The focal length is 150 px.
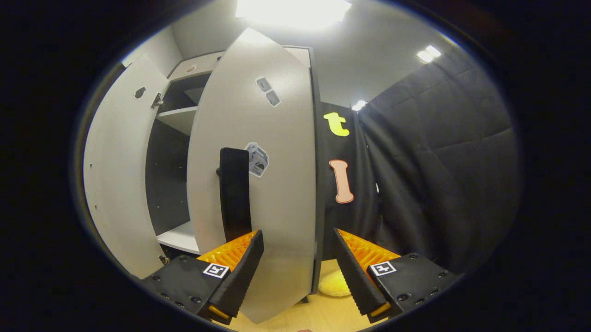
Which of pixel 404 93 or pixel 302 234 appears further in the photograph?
pixel 404 93

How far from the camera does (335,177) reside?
879 millimetres

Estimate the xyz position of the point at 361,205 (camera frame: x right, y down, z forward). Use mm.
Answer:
(461, 285, 937)

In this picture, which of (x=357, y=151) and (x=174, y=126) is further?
(x=357, y=151)

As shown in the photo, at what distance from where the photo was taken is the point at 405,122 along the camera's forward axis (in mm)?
698

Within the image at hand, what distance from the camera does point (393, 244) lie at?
71.0 cm

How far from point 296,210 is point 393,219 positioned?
858mm

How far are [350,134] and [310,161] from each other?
36.96 inches

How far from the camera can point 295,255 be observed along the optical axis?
0.958ft

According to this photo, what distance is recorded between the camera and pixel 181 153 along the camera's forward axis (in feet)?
1.75

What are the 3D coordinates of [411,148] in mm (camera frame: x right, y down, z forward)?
(690, -142, 674)

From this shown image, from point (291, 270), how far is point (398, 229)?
32.13 inches

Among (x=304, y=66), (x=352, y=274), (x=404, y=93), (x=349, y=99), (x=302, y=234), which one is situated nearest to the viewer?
(x=352, y=274)

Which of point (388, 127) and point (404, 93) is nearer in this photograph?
point (404, 93)

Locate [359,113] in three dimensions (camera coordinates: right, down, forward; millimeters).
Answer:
(603, -599, 1202)

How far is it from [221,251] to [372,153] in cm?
118.3

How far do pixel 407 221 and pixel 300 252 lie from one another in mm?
779

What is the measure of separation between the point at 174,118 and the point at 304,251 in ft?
2.06

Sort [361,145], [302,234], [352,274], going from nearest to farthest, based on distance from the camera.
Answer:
[352,274] < [302,234] < [361,145]

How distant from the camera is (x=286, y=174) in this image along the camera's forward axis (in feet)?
0.98

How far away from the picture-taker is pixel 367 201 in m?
0.95

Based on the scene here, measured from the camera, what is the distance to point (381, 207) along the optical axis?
3.035 ft

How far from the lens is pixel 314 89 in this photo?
13.34 inches
